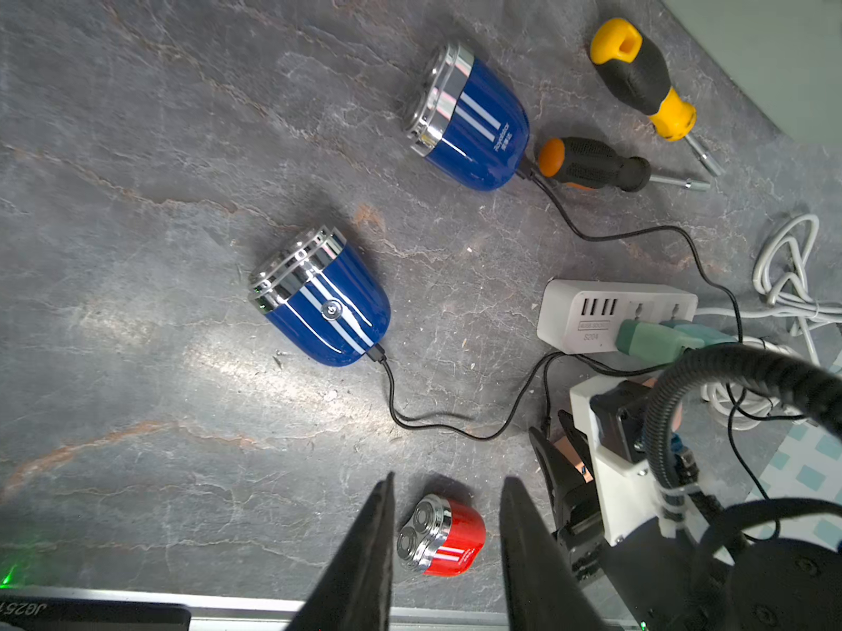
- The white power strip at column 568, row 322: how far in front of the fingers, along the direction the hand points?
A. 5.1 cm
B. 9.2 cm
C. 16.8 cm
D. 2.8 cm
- C. 16.8 cm
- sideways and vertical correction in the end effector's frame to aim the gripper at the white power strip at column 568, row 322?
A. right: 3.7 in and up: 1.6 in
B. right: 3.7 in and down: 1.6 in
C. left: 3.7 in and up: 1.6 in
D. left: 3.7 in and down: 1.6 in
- B. right: 3.7 in and down: 1.6 in
